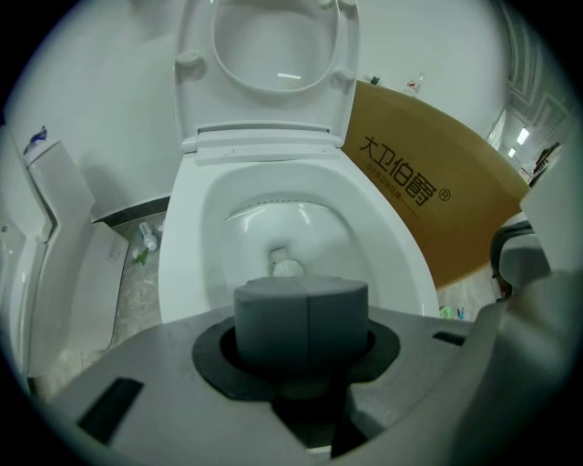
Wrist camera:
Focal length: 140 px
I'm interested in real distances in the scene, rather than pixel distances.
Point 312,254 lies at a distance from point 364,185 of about 21.9 cm.
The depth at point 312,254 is 37.5 cm.
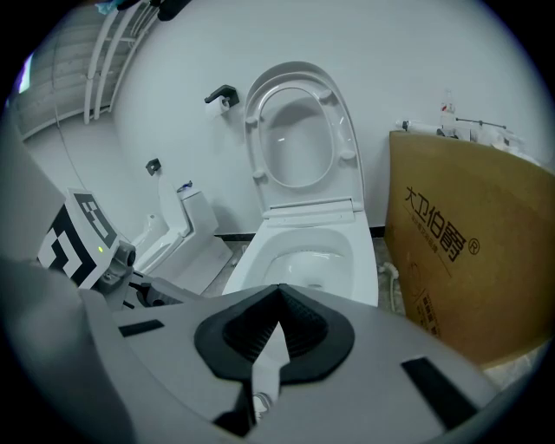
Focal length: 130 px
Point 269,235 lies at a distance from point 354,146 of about 38.7 cm.
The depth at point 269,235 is 44.7 cm.
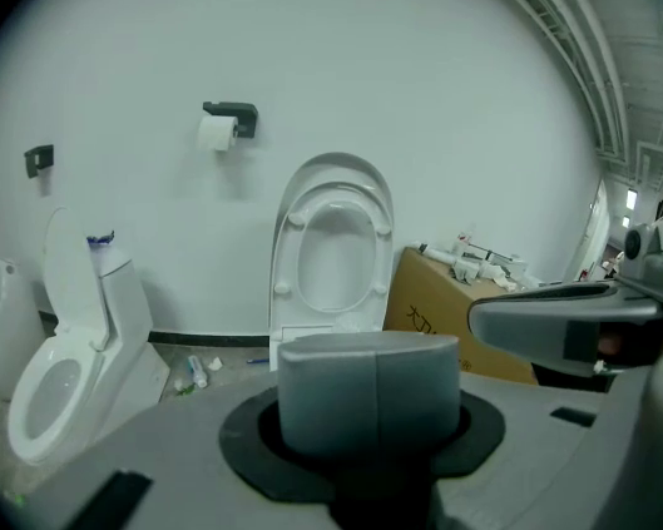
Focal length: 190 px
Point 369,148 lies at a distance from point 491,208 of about 80.9 cm.
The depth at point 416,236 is 86.6 cm.
